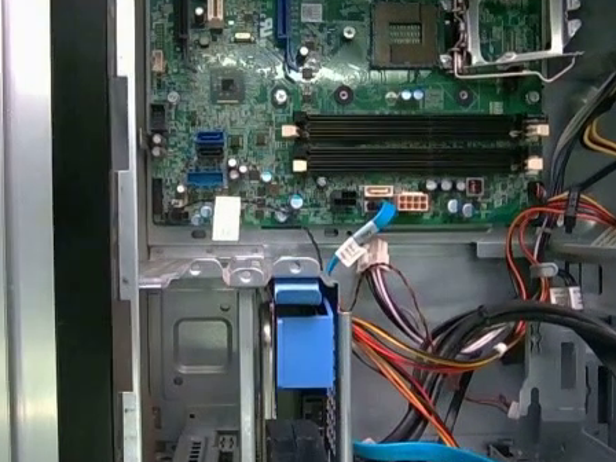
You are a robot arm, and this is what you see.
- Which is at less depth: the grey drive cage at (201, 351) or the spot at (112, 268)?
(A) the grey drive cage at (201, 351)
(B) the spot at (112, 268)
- (B)
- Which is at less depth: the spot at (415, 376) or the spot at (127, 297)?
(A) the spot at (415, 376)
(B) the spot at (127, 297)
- (B)
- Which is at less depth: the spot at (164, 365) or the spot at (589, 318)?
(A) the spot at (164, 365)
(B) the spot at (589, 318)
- (B)
